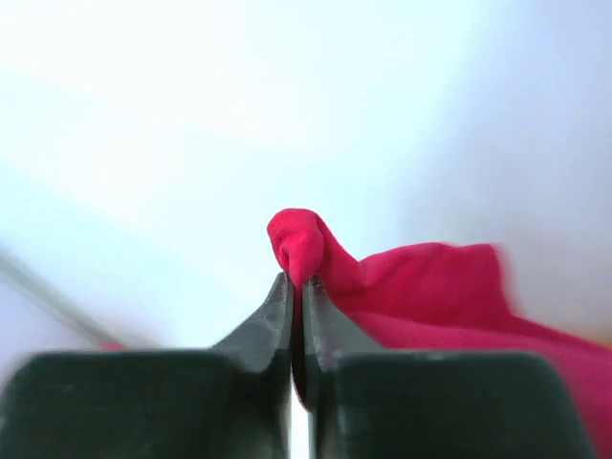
1. Pixel x=382, y=38 — depth? I need it in cm. Digits only.
27.3
2. how far is it pixel x=47, y=233 to pixel x=364, y=358
I need it in cm. Digits only.
82.5
3. How far back from pixel x=364, y=358 is pixel x=32, y=77 along the optical axis? I need it in cm. Digits only.
39.2
4. Tell me which of pixel x=47, y=233 and pixel x=70, y=120 is more distant from the lens.
pixel x=47, y=233
5. How far is pixel x=222, y=60 from me, looking through this camera? I need it in cm. Digits only.
33.0
6. How far is pixel x=74, y=80 from where the picture was taken? I need it in cm. Digits only.
40.6
